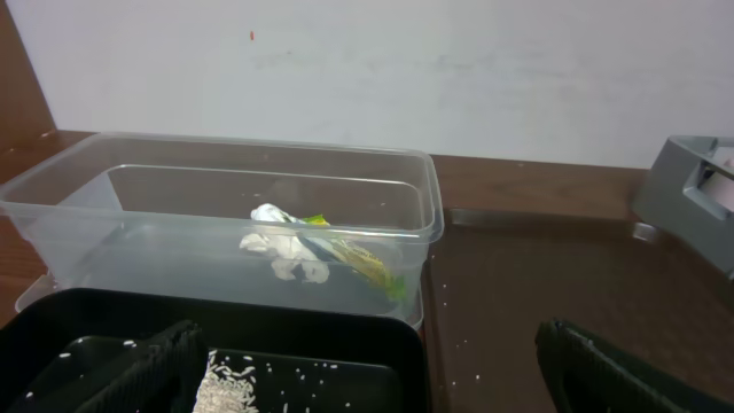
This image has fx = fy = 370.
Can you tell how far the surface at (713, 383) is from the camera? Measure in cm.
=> It's about 27.4 centimeters away.
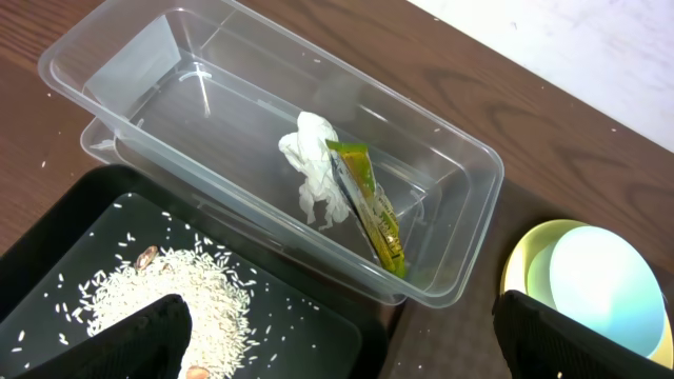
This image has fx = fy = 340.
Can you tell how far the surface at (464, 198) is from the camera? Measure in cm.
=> It's about 28.7 centimeters away.
